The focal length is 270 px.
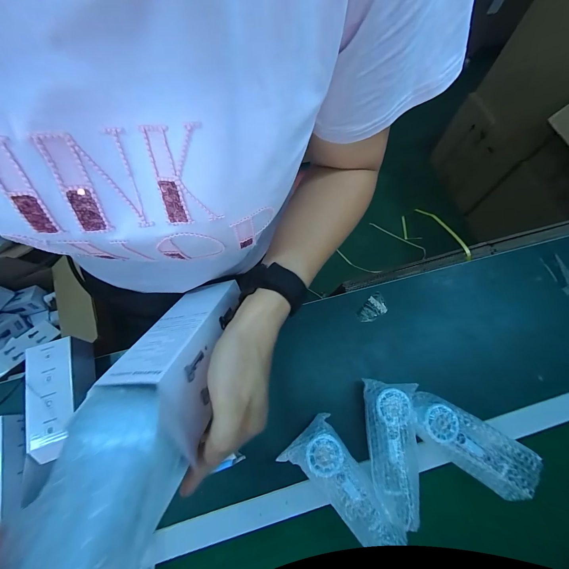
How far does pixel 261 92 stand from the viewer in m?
0.141

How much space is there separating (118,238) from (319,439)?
1.301 ft

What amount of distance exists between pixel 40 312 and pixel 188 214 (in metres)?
1.203

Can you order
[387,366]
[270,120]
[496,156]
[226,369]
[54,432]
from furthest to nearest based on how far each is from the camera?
1. [496,156]
2. [387,366]
3. [54,432]
4. [226,369]
5. [270,120]

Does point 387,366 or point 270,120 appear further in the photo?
point 387,366

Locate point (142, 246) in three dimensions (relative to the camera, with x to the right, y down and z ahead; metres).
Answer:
(-0.098, -0.026, 0.186)

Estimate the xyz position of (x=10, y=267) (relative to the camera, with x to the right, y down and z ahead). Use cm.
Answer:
(-89.9, -5.7, 88.9)

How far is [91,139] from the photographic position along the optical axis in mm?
142

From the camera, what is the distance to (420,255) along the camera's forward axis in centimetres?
144.6

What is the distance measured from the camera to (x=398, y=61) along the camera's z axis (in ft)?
0.602

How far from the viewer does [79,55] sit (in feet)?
0.408

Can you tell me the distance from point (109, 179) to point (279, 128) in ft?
0.335

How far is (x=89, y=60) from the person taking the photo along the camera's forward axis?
0.126 m

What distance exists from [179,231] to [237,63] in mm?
98

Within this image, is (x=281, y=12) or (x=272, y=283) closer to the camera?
(x=281, y=12)

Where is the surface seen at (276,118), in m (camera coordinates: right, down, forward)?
(-0.005, -0.094, 0.154)

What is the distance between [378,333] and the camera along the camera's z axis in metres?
0.564

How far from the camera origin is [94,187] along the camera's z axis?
153mm

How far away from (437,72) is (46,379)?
0.641 metres

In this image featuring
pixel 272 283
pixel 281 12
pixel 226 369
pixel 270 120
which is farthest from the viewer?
pixel 272 283

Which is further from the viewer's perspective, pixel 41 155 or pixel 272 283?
pixel 272 283

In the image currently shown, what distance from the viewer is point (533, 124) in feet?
3.478

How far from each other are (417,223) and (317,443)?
1.389m
